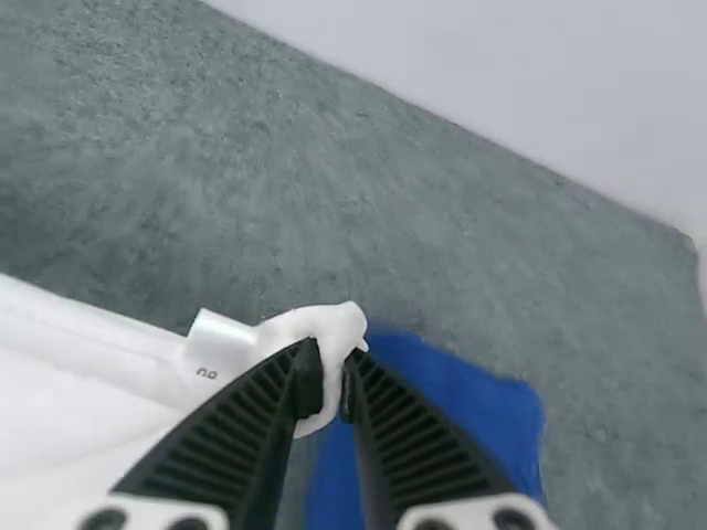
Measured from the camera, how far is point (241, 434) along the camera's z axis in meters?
0.09

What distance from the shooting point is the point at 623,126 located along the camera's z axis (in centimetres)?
48.0

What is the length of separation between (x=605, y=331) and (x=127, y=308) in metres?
0.37

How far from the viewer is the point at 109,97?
32.6 cm

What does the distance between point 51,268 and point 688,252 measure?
22.35 inches

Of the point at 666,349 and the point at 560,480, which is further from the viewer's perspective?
the point at 666,349

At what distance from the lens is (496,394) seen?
33.0cm

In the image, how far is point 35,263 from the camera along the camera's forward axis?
0.886 ft

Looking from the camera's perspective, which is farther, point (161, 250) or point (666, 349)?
point (666, 349)

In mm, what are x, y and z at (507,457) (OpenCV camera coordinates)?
(91, 123, 321)

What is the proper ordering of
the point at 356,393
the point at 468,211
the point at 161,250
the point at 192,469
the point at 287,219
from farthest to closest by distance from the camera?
the point at 468,211, the point at 287,219, the point at 161,250, the point at 356,393, the point at 192,469

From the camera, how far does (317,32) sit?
422mm

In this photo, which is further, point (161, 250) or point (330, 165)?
point (330, 165)

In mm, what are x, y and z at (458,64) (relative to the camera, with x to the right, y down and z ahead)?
(83, -178, 443)

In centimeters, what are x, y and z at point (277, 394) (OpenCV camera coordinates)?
(-1.9, 2.9, 11.0)

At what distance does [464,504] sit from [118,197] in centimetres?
29.1

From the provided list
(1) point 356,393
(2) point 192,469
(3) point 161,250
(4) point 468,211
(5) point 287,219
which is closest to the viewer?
(2) point 192,469

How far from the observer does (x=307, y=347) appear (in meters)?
0.13

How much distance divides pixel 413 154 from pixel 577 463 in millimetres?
268

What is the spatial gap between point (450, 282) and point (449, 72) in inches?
7.86

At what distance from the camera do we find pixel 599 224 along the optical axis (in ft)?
1.58

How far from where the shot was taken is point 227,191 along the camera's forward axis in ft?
1.09

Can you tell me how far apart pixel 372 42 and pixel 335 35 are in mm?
33
